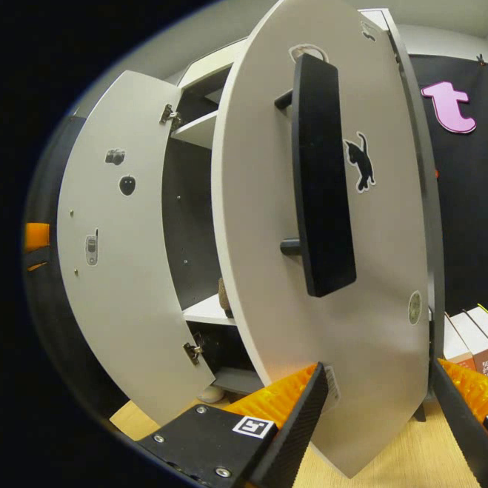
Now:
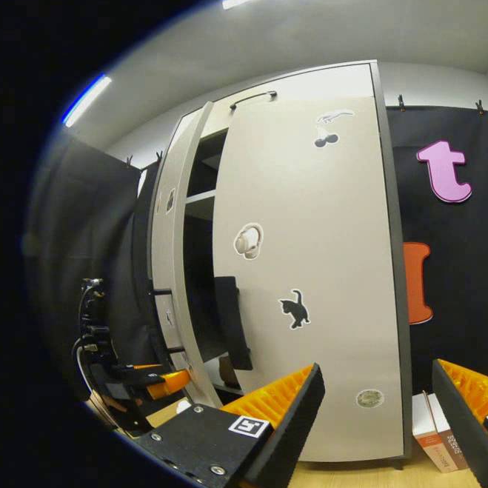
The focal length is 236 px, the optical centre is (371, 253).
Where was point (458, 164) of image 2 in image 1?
[461, 102]
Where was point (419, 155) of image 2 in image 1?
[424, 91]
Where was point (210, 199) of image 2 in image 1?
[211, 120]
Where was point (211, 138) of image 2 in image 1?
[219, 68]
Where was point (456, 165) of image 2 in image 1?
[460, 102]
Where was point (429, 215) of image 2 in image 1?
[435, 144]
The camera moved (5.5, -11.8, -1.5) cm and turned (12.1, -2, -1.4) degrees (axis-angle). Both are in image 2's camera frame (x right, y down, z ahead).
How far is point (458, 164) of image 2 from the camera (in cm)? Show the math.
Same point in image 1: (461, 102)
Lens distortion: too large to triangulate
Depth by eye: about 86.5 cm
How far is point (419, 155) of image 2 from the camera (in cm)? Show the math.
Same point in image 1: (424, 91)
Lens distortion: too large to triangulate
Depth by eye: about 86.9 cm
